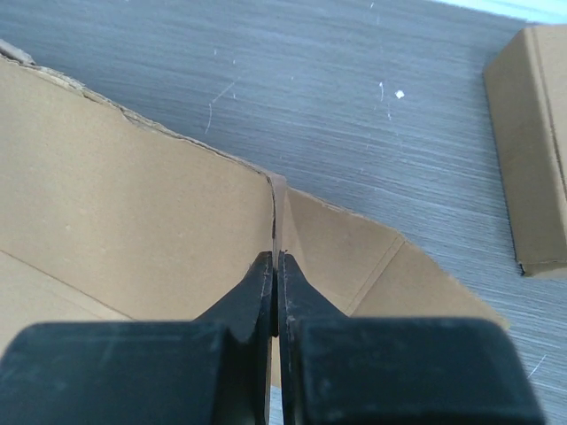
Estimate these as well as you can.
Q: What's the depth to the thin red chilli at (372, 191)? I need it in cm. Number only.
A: Not in this picture.
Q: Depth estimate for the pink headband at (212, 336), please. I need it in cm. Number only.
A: Pink headband not visible.
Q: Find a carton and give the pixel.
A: (536, 151)
